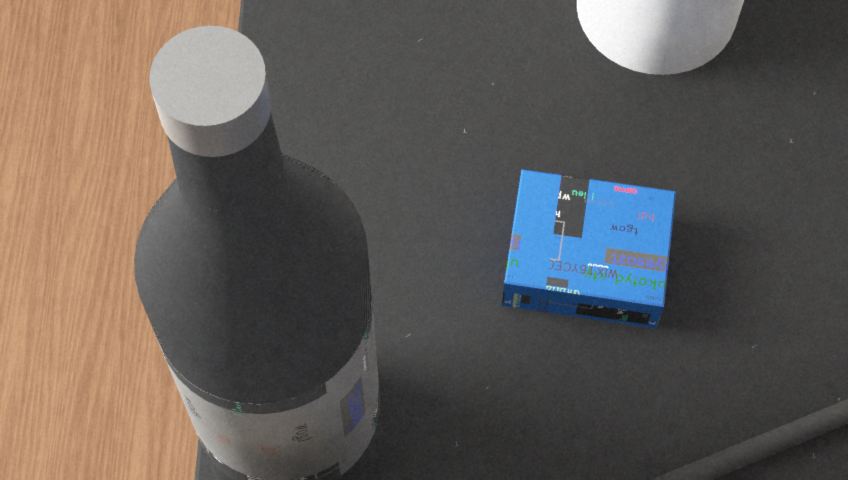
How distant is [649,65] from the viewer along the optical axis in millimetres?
753

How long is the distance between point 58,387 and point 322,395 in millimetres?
1209

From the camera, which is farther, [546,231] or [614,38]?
[614,38]

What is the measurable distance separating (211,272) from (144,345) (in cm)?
126.8

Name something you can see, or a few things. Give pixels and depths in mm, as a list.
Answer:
- bottle (256, 278): 476 mm

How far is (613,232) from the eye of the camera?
0.695 metres

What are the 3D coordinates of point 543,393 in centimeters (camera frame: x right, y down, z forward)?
(5.2, 6.7, 69.2)

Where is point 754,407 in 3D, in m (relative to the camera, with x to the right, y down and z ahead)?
(0.143, 0.073, 0.690)

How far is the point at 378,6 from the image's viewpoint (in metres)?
0.776

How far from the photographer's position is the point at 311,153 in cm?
74.2

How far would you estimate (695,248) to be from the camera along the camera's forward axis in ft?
2.367

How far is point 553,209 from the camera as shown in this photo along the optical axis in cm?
70.0

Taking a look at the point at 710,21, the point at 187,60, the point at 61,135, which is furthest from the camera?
the point at 61,135

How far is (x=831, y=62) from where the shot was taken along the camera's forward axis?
0.763 metres

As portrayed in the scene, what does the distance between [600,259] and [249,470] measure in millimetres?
183

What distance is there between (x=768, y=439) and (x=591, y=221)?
0.394 ft

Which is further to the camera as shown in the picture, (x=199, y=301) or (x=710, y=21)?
(x=710, y=21)

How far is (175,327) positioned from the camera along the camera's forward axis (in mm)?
498
